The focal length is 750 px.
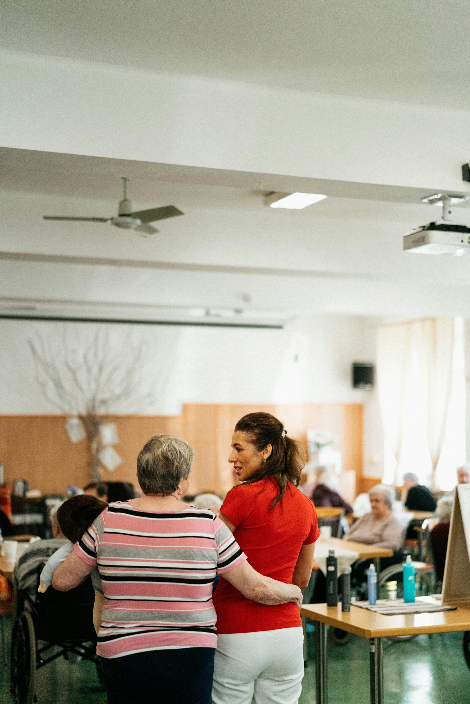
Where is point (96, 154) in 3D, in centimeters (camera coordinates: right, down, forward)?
(-72, -103, 392)

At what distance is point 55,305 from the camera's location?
11031 millimetres

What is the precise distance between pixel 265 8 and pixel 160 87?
0.89m

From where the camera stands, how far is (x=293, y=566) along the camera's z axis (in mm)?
2572

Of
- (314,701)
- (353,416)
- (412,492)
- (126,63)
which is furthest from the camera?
(353,416)

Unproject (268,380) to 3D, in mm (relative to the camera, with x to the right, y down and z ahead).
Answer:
(606, 523, 13711)

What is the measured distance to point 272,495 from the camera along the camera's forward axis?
2.54m

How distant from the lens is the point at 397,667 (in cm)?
552

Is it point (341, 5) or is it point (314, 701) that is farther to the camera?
point (314, 701)

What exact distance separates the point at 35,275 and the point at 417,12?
5.96m

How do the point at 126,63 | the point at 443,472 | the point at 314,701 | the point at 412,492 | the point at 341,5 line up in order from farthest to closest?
the point at 443,472 > the point at 412,492 > the point at 314,701 > the point at 126,63 > the point at 341,5

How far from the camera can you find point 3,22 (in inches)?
138

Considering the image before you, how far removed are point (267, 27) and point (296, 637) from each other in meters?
2.66

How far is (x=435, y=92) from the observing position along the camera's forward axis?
169 inches

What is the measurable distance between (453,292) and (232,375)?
4515 millimetres

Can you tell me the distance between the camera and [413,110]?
450cm

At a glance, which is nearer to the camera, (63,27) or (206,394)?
(63,27)

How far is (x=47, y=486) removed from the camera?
12.0 m

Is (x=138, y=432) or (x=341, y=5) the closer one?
(x=341, y=5)

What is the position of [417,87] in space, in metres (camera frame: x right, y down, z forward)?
(1.02, -1.48, 4.22)

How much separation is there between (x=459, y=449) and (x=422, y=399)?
1.09 m

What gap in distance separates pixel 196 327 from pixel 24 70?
375 inches

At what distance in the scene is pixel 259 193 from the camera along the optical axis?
6.36 metres
